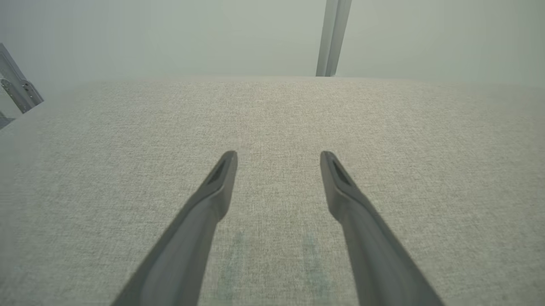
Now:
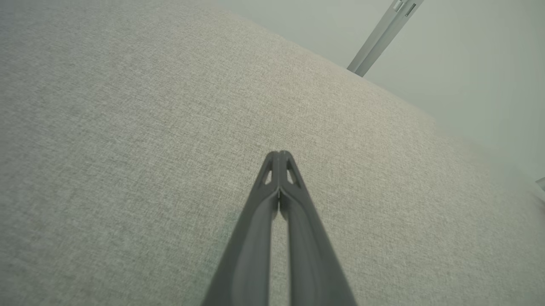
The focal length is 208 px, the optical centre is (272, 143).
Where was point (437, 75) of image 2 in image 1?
[409, 34]
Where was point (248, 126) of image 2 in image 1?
hidden
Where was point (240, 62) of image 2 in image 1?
[177, 132]
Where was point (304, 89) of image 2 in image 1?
[255, 128]
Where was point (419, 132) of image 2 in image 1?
[407, 112]
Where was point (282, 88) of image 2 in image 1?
[229, 140]
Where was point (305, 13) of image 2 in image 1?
[252, 40]
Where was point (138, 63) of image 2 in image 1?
[64, 188]
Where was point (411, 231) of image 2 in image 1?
[437, 260]
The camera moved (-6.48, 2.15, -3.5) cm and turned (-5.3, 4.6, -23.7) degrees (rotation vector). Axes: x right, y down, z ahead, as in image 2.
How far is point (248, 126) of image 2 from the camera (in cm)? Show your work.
In image 1: hidden, so can't triangulate
Depth: about 18.8 cm
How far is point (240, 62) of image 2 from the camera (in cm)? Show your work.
In image 1: (177, 132)
Lens distortion: small
Corrected for the turn = (177, 132) rotated by (5.3, -4.6, 23.7) degrees = (172, 69)
Parallax in x = 172 - 240 = -68 px
Pixels from centre = 172 - 272 = -100 px
Depth = (focal length * move right - pixels from centre * move ahead) / parallax = (208 * (-6.48) - (-100) * (-3.5)) / (-68) = (-1347.84 - 350) / (-68) = -1697.84 / (-68) = 25.0 cm
